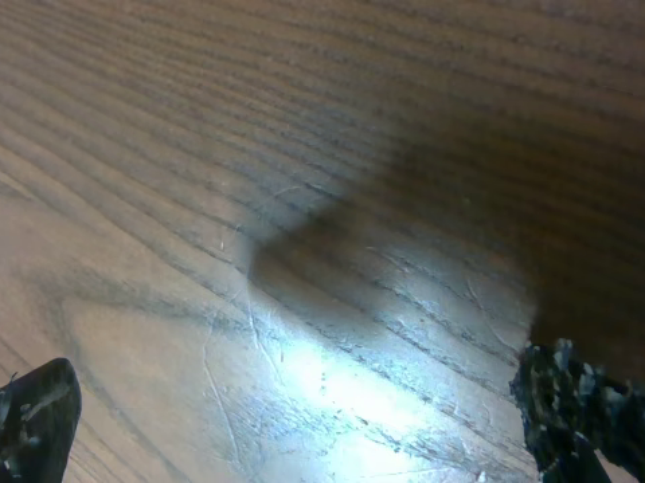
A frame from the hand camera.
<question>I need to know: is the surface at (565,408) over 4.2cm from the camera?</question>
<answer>Yep.</answer>
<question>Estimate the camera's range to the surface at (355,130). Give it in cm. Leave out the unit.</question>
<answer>11.1</answer>
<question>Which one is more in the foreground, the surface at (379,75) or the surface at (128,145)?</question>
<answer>surface at (379,75)</answer>
